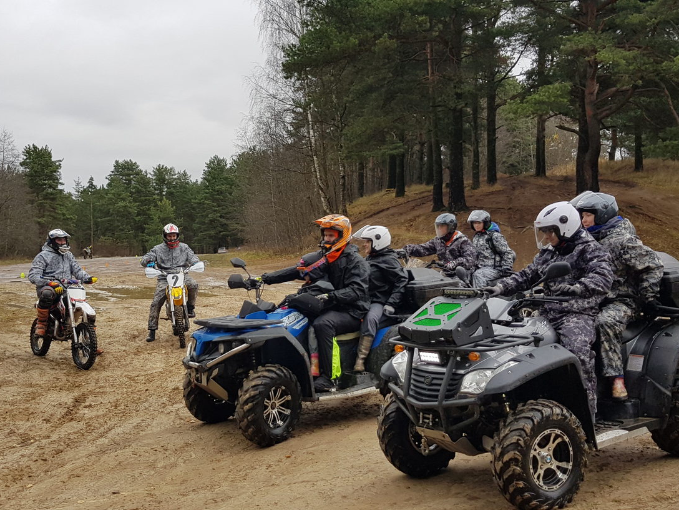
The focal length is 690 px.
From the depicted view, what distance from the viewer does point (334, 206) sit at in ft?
131

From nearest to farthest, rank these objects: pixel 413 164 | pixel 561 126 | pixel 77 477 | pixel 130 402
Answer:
pixel 77 477, pixel 130 402, pixel 561 126, pixel 413 164

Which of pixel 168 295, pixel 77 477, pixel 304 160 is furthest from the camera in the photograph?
pixel 304 160

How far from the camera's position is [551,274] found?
4.56 meters

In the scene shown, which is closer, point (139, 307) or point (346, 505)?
point (346, 505)

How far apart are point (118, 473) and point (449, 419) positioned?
3278 mm

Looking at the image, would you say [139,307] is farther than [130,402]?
Yes

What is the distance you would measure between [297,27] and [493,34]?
12486mm

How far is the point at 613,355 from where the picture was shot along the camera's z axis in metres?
5.12

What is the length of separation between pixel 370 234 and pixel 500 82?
82.9 feet

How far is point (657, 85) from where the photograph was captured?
83.0 ft

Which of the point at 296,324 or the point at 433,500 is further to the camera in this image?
the point at 296,324

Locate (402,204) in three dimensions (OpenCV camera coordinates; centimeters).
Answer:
(341, -274, 3790)

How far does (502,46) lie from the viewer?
29.4 m

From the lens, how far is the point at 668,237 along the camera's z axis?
27.5m

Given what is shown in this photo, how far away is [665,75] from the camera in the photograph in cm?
2309

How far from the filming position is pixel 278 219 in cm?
4864

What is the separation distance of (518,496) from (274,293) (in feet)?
57.7

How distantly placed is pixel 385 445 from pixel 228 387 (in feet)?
7.77

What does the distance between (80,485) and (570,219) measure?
15.0 feet

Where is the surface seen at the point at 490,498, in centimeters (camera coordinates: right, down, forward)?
(99, 161, 465)

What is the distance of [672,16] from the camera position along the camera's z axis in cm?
2236

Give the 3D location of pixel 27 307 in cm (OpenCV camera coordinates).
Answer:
(-807, 135, 1709)
